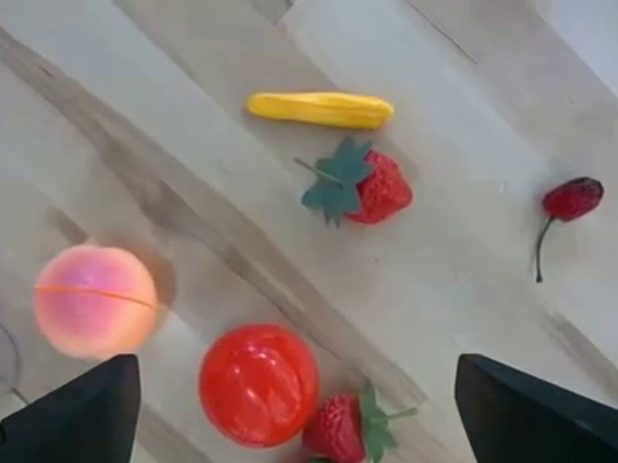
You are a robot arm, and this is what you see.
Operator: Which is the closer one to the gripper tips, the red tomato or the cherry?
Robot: the red tomato
